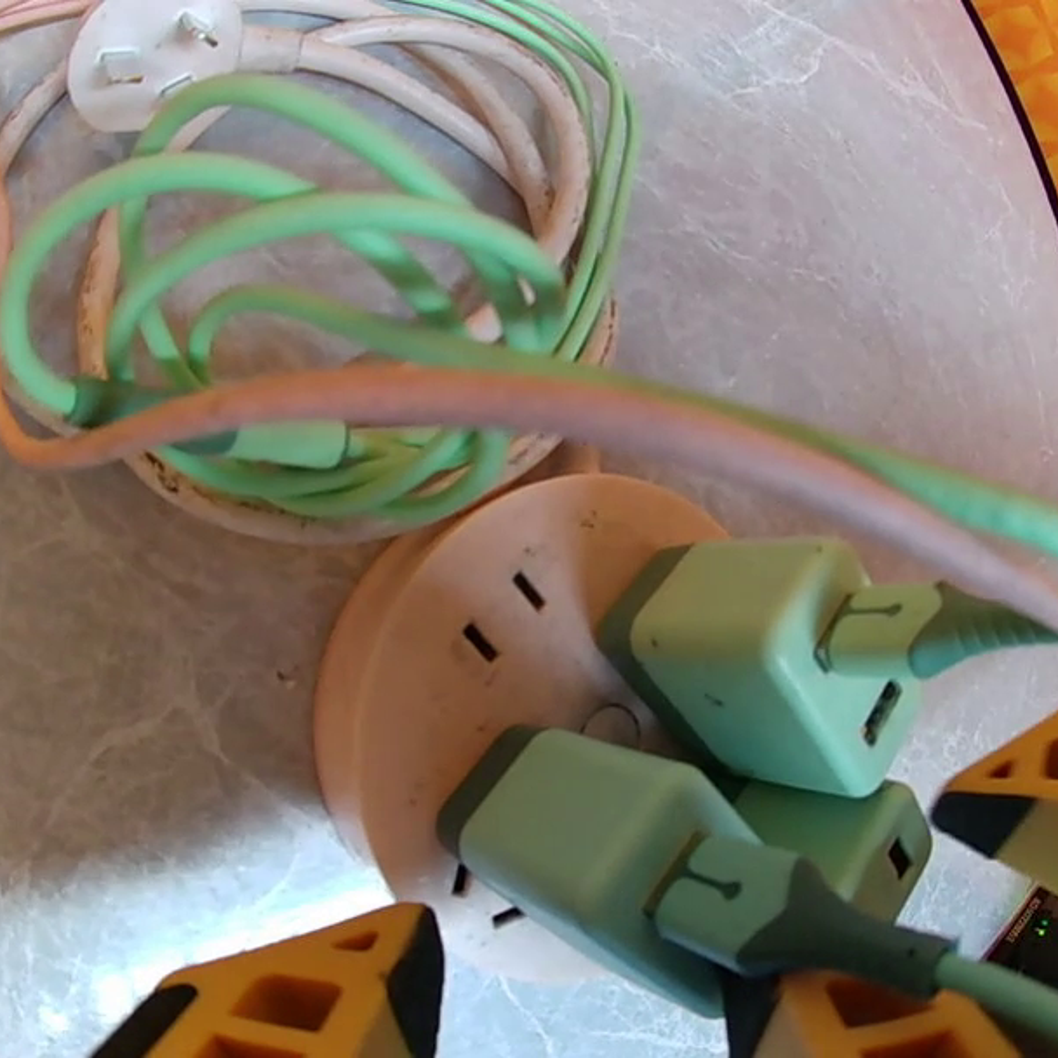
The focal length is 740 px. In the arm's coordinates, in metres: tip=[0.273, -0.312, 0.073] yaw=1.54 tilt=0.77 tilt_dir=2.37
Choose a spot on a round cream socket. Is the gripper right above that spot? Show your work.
Round cream socket: pixel (428, 679)
Spot straight below the gripper: (587, 917)
Error right in the image ≈ -0.009 m
Error up in the image ≈ 0.031 m
Image right, in the arm's axes = (cos(yaw), sin(yaw)) = (cos(1.54), sin(1.54)) = (0.031, 1.000)
Image up, in the arm's axes = (-sin(yaw), cos(yaw)) = (-1.000, 0.031)
Move = error right × image right + error up × image up = -0.009 × (0.031, 1.000) + 0.031 × (-1.000, 0.031) = (-0.031, -0.008) m
Goal = tip + move = (0.273, -0.312) + (-0.031, -0.008) = (0.242, -0.320) m
Distance to move = √((-0.031)² + (-0.008)²) = 0.032 m
Lined up (within 0.02 m)? 0.032 ≥ 0.02, so no
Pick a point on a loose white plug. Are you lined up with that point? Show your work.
Loose white plug: pixel (148, 42)
Spot straight below the gripper: (587, 917)
Error right in the image ≈ -0.073 m
Error up in the image ≈ 0.145 m
Image right, in the arm's axes = (cos(yaw), sin(yaw)) = (cos(1.54), sin(1.54)) = (0.031, 1.000)
Image up, in the arm's axes = (-sin(yaw), cos(yaw)) = (-1.000, 0.031)
Move = error right × image right + error up × image up = -0.073 × (0.031, 1.000) + 0.145 × (-1.000, 0.031) = (-0.147, -0.069) m
Goal = tip + move = (0.273, -0.312) + (-0.147, -0.069) = (0.126, -0.381) m
Distance to move = √((-0.147)² + (-0.069)²) = 0.162 m
Lined up (within 0.02 m)? 0.162 ≥ 0.02, so no
